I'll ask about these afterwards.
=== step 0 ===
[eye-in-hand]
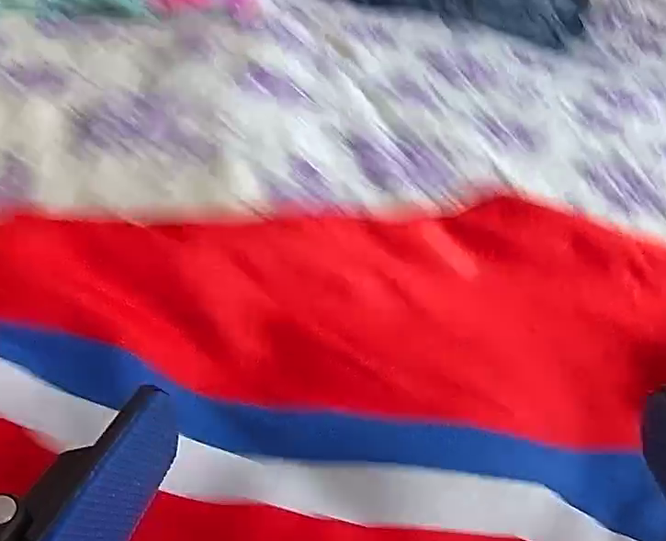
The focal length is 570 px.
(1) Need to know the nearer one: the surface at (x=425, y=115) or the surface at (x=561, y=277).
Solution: The surface at (x=561, y=277) is nearer the lens.
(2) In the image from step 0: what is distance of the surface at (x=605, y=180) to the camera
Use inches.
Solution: Roughly 13.6 inches.
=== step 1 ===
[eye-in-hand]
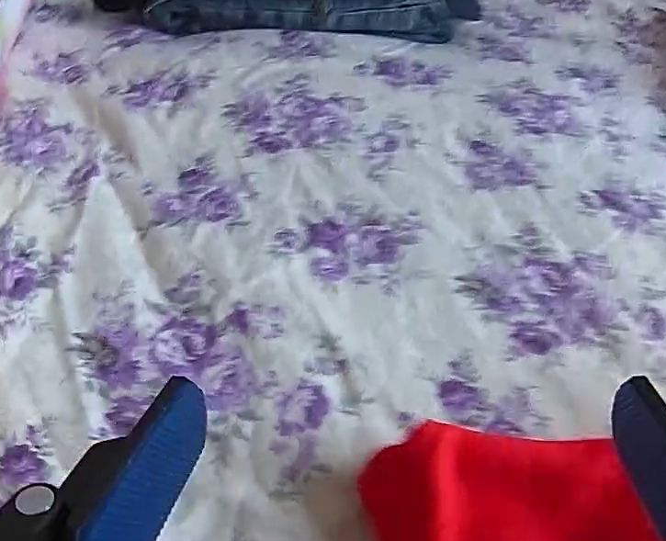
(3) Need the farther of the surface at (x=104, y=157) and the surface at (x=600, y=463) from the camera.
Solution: The surface at (x=104, y=157) is more distant.
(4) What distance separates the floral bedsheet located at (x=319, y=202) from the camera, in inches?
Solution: Depth: 10.7 inches.
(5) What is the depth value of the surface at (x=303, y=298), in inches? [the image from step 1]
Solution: 9.1 inches.
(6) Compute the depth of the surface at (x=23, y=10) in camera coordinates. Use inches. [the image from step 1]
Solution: 12.2 inches, roughly.
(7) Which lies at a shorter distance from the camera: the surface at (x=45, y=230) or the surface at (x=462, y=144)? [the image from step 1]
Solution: The surface at (x=45, y=230) is closest.
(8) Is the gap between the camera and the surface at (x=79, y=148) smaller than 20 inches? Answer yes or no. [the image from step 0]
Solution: Yes.
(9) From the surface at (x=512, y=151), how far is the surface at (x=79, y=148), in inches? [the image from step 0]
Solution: roughly 10.4 inches
